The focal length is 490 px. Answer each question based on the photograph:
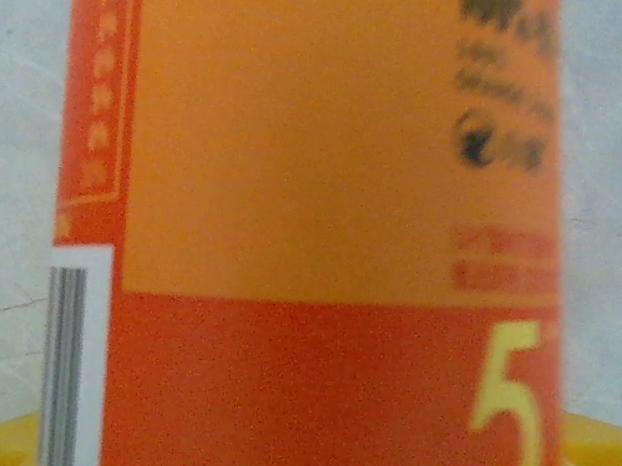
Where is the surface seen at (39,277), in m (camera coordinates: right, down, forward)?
(-0.052, 0.009, 0.091)

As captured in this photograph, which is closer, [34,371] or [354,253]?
[354,253]

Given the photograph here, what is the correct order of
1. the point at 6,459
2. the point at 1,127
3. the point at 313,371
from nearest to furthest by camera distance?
the point at 313,371
the point at 6,459
the point at 1,127

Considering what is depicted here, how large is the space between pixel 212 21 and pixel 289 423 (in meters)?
0.030

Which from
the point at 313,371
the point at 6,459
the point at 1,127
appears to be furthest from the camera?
the point at 1,127

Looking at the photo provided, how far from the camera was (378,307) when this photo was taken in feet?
0.114

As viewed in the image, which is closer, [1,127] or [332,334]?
[332,334]

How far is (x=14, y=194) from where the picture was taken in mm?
91

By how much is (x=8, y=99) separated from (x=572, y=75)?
110 mm

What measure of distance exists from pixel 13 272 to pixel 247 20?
0.260ft

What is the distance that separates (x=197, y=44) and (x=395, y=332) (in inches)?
1.01

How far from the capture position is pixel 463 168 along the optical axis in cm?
3.6

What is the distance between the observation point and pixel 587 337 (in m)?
0.098

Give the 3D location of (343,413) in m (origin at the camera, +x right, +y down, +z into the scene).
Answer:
(0.002, 0.013, 0.034)

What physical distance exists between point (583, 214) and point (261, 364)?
0.285 ft

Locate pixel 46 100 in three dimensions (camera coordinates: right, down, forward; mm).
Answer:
(-51, -26, 91)

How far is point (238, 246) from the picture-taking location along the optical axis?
34 millimetres

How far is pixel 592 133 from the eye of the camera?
99mm

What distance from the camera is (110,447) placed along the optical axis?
3.6 cm

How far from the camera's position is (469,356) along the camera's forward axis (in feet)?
0.122

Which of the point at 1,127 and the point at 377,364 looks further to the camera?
the point at 1,127

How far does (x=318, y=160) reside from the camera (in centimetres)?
3.4
